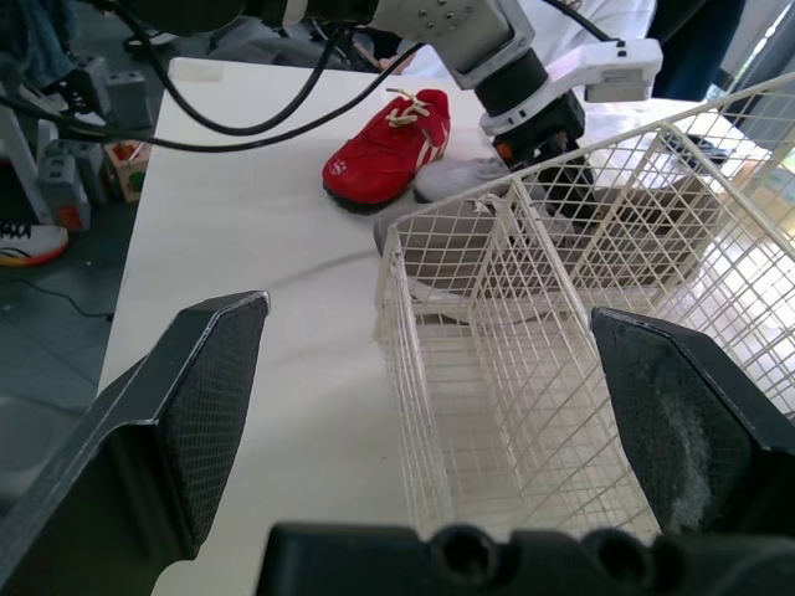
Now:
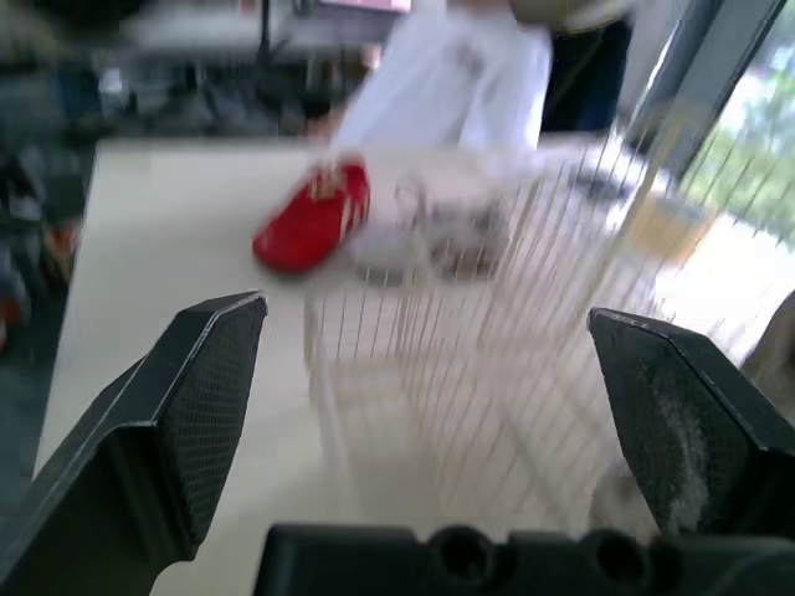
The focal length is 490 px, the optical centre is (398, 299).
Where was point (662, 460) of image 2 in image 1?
on the gripper
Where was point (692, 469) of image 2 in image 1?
on the gripper
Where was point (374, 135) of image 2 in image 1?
hidden
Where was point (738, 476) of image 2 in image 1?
on the gripper
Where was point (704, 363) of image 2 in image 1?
on the gripper
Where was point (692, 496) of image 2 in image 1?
on the gripper
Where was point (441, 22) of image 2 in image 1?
out of view
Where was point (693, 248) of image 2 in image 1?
out of view
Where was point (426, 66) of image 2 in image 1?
out of view
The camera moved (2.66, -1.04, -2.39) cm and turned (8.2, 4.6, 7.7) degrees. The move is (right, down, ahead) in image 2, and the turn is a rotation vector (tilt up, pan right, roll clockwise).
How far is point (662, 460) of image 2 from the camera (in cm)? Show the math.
In image 1: it moves with the camera, so can't triangulate
Depth by eye ≈ 7.5 cm
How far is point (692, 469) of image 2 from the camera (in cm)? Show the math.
In image 1: it moves with the camera, so can't triangulate
Depth by eye ≈ 6.9 cm
